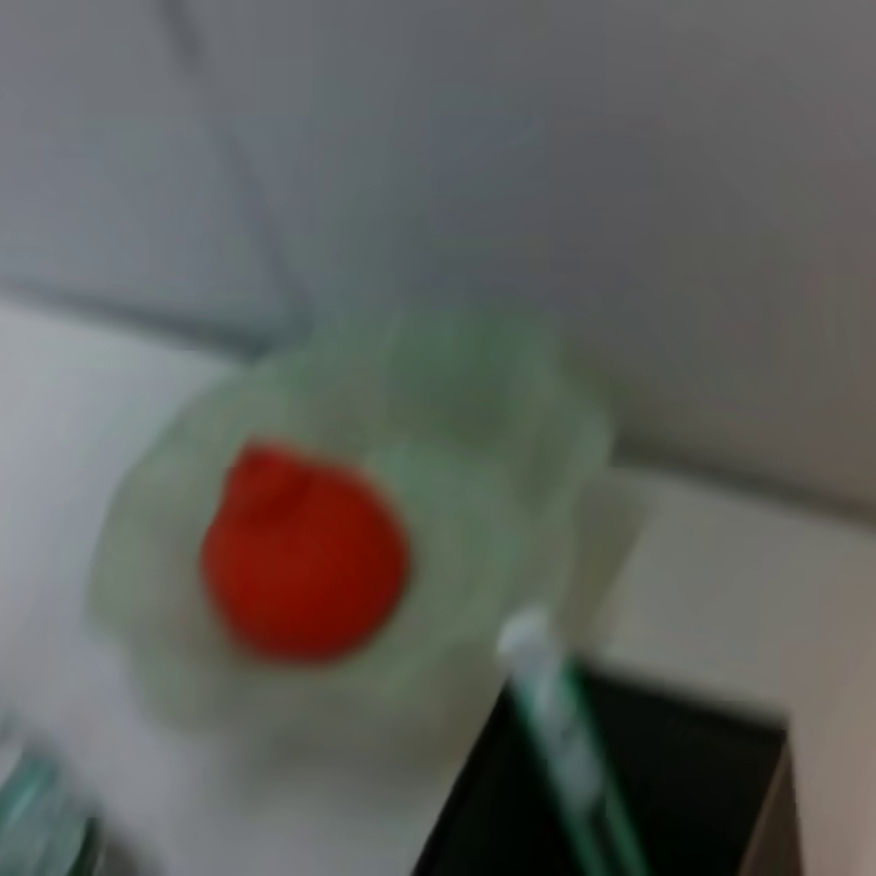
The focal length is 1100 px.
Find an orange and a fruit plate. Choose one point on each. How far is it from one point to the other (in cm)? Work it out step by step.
Orange: at (305, 564), depth: about 42.6 cm
Fruit plate: at (550, 429), depth: about 46.7 cm
Difference across the image: about 11.2 cm
Depth difference = 46.7 - 42.6 = 4.1 cm
Total distance = sqrt(difference across the image^2 + depth difference^2) = sqrt(11.2^2 + 4.1^2) = 11.9 cm
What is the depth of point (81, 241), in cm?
65.7
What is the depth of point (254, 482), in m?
0.43
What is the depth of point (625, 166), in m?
0.40
